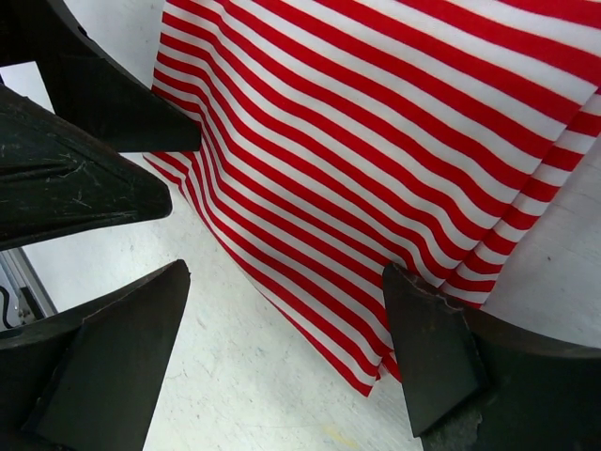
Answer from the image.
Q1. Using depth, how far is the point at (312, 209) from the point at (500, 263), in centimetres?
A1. 7.6

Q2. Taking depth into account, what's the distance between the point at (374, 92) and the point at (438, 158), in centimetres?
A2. 3.4

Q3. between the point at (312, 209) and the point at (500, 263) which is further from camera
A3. point at (312, 209)

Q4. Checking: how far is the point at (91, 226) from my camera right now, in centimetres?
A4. 13.5

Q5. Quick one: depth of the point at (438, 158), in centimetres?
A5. 12.4

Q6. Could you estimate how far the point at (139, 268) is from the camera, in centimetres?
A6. 30.4

